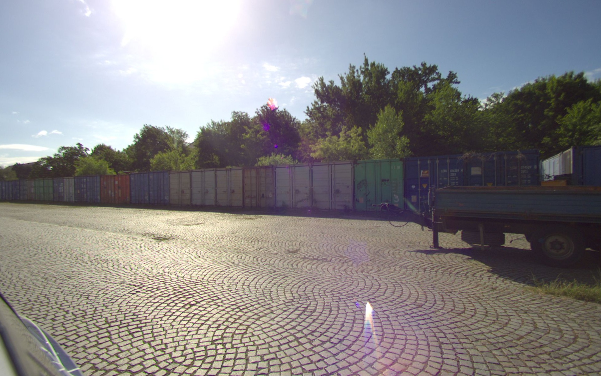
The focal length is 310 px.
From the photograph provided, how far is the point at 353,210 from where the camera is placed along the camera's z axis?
1547 centimetres

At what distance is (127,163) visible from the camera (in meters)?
61.7

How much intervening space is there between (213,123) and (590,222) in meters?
53.7

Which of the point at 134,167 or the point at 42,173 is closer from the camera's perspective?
the point at 134,167

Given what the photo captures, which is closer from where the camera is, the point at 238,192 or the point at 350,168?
the point at 350,168

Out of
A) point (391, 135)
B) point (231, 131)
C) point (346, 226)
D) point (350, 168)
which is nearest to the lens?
point (346, 226)

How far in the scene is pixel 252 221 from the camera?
42.7ft

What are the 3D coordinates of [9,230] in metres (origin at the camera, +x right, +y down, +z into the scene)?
(-11.02, 1.62, 12.03)

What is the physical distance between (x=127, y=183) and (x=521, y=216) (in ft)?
90.5

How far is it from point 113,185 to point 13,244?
68.0 ft

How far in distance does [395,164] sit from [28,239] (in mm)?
13875

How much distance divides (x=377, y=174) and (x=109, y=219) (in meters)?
13.2

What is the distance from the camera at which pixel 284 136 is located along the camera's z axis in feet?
136

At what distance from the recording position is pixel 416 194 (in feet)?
45.7

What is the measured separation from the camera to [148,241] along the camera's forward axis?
9.44 metres

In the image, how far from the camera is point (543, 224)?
19.7ft

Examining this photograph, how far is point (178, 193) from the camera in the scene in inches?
894

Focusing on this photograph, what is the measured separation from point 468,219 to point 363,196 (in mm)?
7982

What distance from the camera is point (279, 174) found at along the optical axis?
18.0 m

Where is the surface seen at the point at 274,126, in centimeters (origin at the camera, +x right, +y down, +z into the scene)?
(-284, -787, 4167)

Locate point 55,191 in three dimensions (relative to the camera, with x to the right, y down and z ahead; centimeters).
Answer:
(-2604, 47, 3381)

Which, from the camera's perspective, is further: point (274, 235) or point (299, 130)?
point (299, 130)

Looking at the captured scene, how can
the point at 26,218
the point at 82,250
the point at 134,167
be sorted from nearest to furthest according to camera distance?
the point at 82,250 < the point at 26,218 < the point at 134,167
